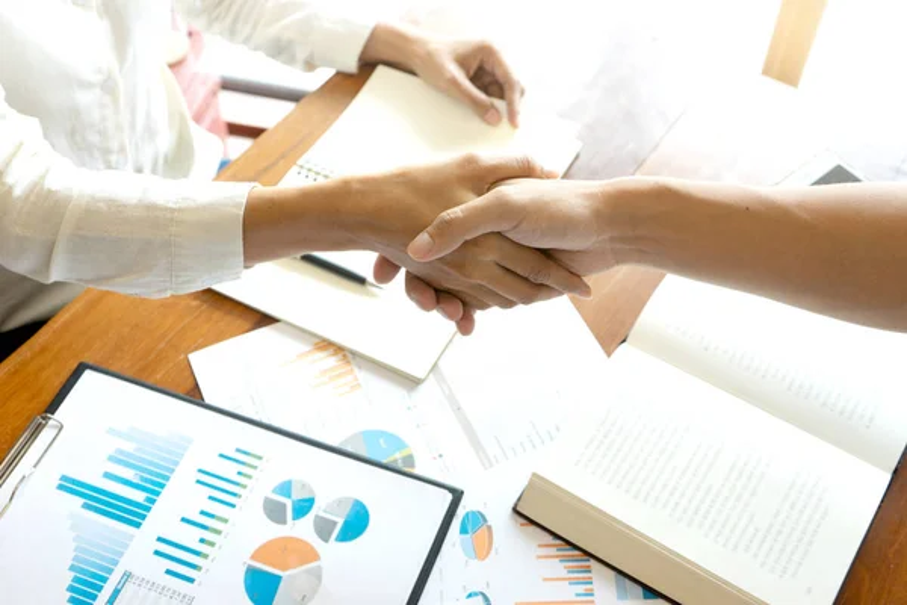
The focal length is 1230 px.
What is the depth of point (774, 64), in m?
1.209
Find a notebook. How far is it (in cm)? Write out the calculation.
Position in the image: (372, 148)
Opposite edges: (315, 333), (460, 103)
Apparent size = sqrt((460 - 315)^2 + (333 - 103)^2) = 272 px
Physical size: about 23.4 cm
Depth = focal length * physical size / apparent size = 1230 * 23.4 / 272 = 105.8 cm
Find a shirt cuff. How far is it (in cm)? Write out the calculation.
Position in the image: (209, 236)
Opposite edges: (189, 291), (229, 183)
Apparent size = sqrt((229 - 189)^2 + (291 - 183)^2) = 115 px
Physical size: about 8.5 cm
Depth = focal length * physical size / apparent size = 1230 * 8.5 / 115 = 90.9 cm
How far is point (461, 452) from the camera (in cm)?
90.6
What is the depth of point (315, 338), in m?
0.959
